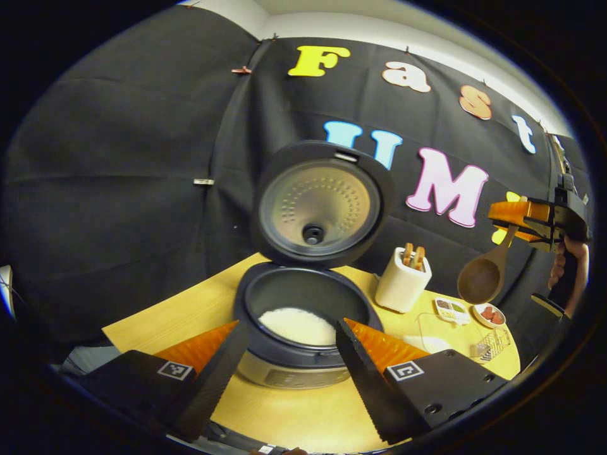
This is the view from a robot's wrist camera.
Need depth of the point at (212,143) from the camera.
=> Estimated at 83.7 cm.
Distance of the point at (453,179) from the lens?
=> I'd say 65.4 cm.
the depth at the point at (264,109)?
=> It's roughly 81.2 cm from the lens.
